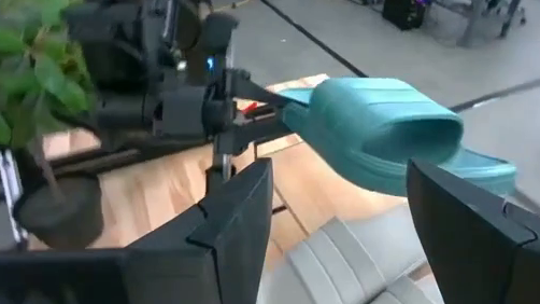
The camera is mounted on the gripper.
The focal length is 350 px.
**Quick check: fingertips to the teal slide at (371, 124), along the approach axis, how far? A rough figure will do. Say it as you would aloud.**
thirteen centimetres

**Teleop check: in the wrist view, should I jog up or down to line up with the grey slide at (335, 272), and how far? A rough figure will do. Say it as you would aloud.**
twenty-three centimetres down

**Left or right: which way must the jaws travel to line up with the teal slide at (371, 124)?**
right

